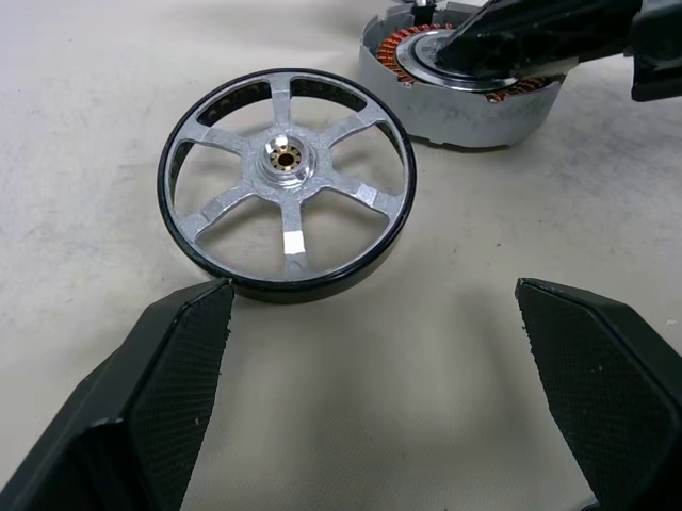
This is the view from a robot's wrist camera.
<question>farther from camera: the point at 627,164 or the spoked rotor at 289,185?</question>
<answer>I'd go with the point at 627,164.</answer>
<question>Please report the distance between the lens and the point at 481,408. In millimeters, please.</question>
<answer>The point at 481,408 sits about 107mm away.</answer>
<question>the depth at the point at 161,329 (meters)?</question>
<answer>Somewhere near 0.069m.</answer>
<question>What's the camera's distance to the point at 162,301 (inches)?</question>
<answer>3.1in from the camera.</answer>
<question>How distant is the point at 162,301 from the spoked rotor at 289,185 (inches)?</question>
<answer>Somewhere around 2.4in.</answer>
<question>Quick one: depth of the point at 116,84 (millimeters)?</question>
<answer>Depth: 197mm.</answer>
